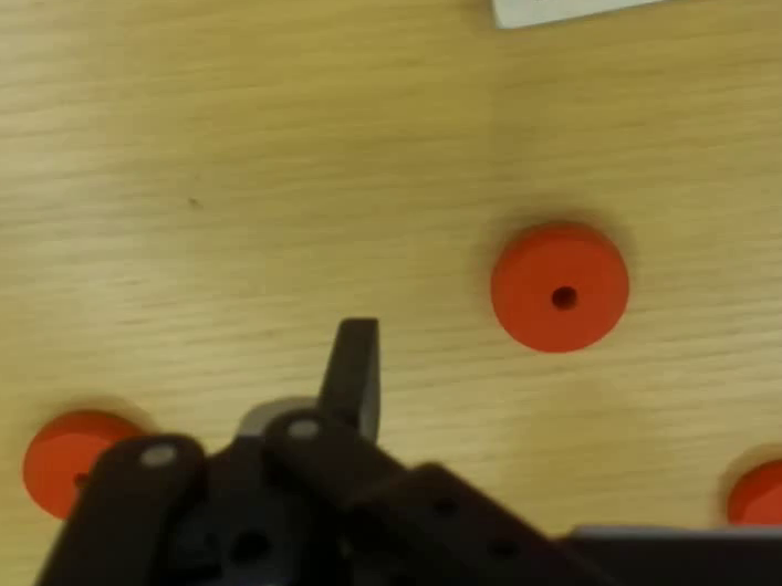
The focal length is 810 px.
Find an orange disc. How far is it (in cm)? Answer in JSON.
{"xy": [558, 274], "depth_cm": 21.3}
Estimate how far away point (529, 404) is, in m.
0.243
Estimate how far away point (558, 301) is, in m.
0.219
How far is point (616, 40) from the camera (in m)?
0.196
